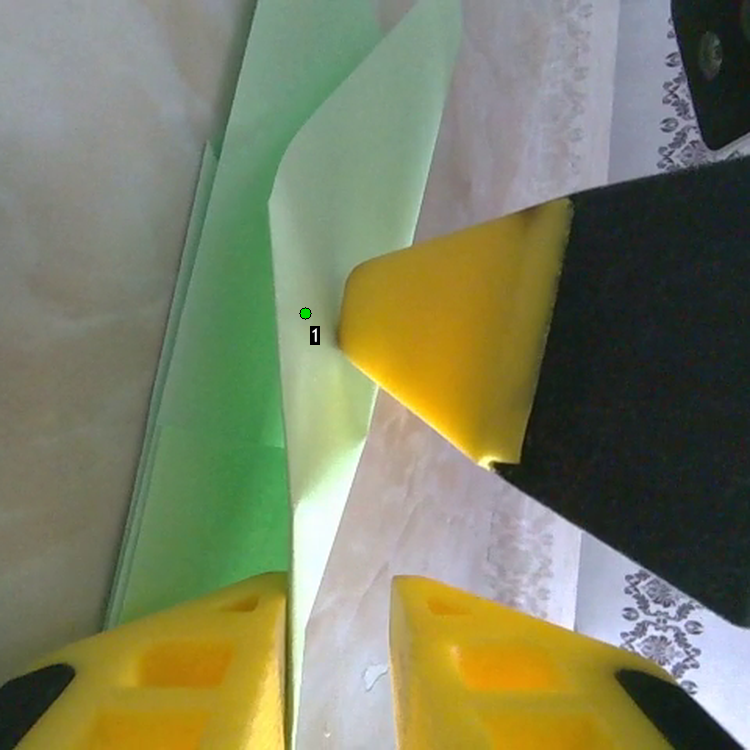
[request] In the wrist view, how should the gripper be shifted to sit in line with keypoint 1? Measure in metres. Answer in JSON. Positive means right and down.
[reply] {"right_m": -0.006, "down_m": -0.039}
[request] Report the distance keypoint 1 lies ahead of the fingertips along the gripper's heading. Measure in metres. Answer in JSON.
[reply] {"value_m": 0.023}
